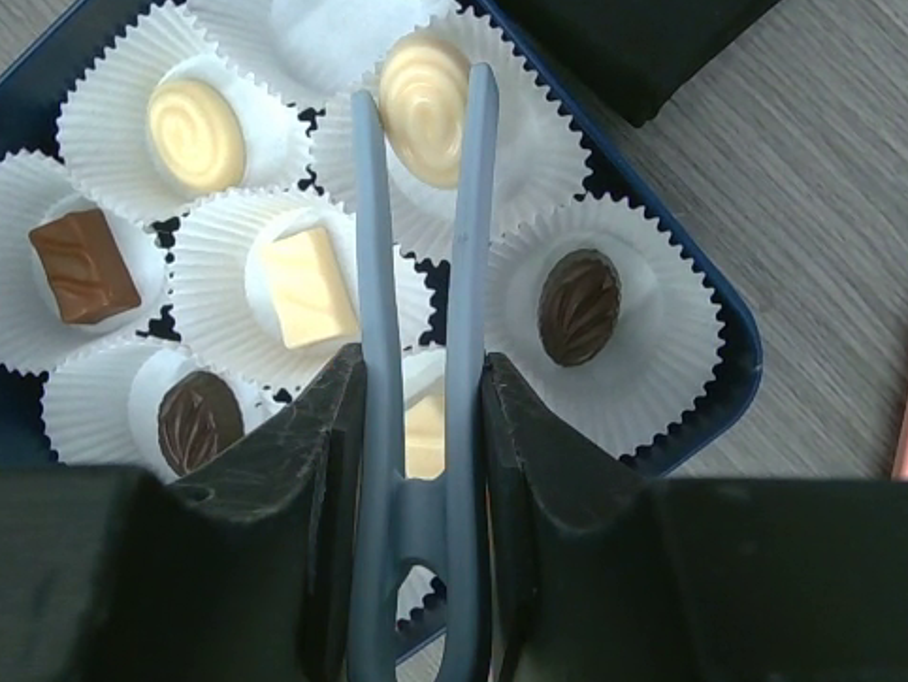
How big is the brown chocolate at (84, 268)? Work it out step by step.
Physical size ≈ 3.4 cm
Edges: (64, 217), (104, 317)
Size in the image = √((104 − 64)² + (317 − 217)²) = 108 px
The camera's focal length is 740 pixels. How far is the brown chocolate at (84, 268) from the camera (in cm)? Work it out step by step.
Distance from the camera = focal length × physical size / size in the image = 740 × 3.4 / 108 = 23.3 cm
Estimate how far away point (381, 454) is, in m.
0.117
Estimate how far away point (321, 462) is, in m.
0.087
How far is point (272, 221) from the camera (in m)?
0.217
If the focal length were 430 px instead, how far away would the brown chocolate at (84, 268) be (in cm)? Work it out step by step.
Distance from the camera = focal length × physical size / size in the image = 430 × 3.4 / 108 = 13.5 cm
